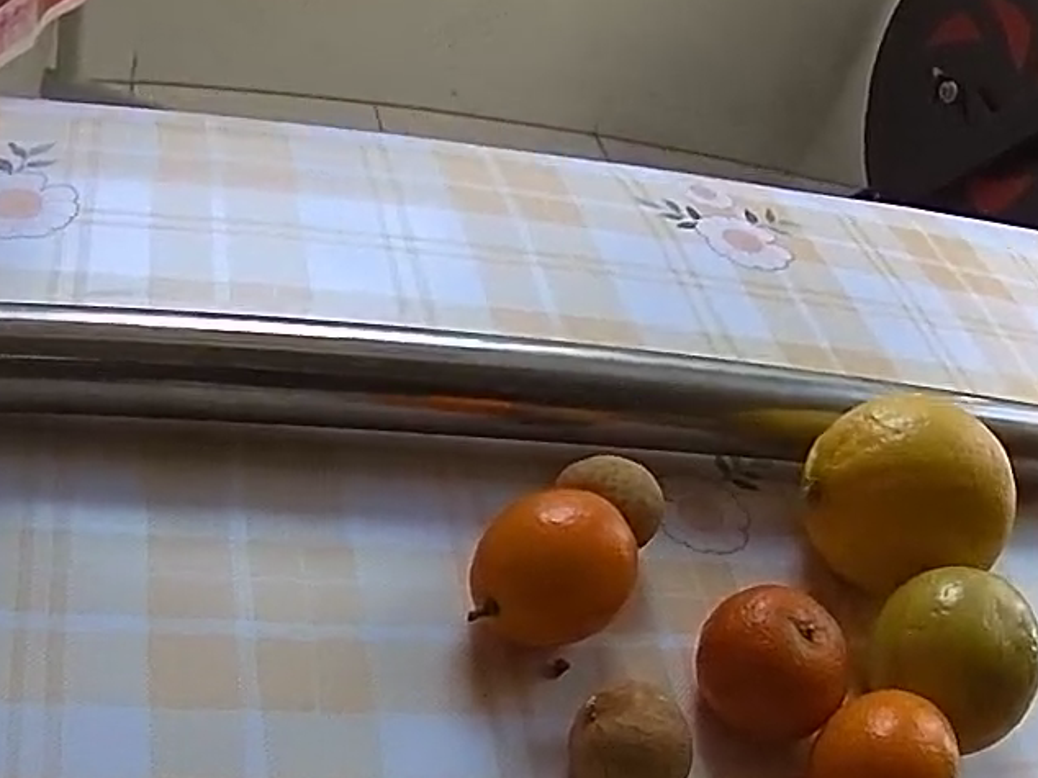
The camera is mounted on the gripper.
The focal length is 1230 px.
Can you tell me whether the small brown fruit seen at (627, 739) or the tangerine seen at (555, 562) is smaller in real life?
the small brown fruit
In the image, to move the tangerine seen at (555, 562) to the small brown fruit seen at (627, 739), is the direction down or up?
down
